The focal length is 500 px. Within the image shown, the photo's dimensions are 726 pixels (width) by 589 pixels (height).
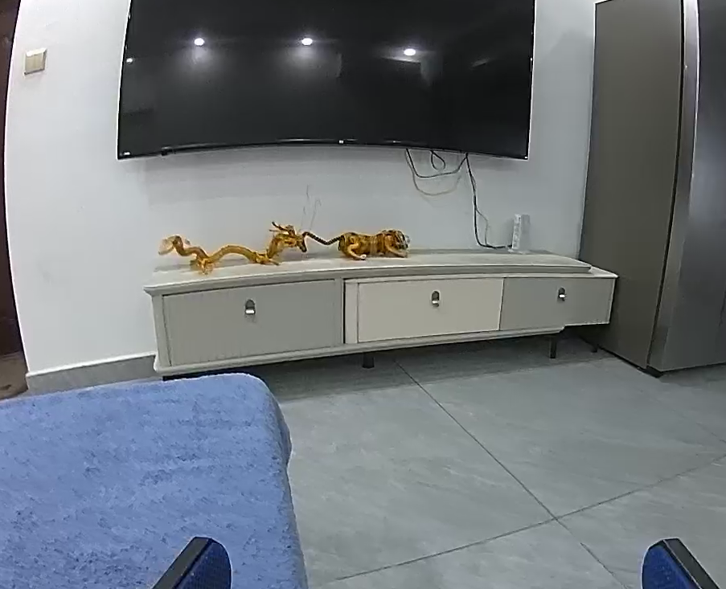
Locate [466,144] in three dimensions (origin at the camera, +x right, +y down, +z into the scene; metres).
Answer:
(0.386, -0.607, 1.869)

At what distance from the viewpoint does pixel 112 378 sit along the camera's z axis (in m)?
1.70

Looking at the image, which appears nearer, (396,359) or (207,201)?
(207,201)

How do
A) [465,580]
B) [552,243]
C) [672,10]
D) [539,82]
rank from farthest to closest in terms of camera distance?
[552,243] > [539,82] > [672,10] > [465,580]

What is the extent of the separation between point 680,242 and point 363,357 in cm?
135.1

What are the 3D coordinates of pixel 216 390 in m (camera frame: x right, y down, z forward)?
(-0.166, 0.102, 0.533)

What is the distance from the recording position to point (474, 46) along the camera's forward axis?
5.811 feet

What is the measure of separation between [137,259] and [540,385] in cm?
154.6

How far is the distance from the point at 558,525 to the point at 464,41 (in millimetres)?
1735

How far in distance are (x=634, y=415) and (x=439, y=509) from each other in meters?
0.89

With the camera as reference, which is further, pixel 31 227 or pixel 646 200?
pixel 646 200

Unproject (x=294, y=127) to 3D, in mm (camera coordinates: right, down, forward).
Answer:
(-251, -596, 1671)

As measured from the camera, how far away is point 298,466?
1.21 meters

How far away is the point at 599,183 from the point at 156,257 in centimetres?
187.6

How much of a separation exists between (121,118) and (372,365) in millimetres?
1305

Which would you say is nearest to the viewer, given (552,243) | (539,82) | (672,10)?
(672,10)

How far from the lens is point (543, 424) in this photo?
142.0 cm

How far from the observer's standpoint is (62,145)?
58.58 inches

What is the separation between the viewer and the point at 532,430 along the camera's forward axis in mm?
1383

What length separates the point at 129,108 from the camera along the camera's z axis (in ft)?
4.82

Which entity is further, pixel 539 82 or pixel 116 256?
pixel 539 82

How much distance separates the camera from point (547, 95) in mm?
1993

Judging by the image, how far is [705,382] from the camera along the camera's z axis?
1.77 m
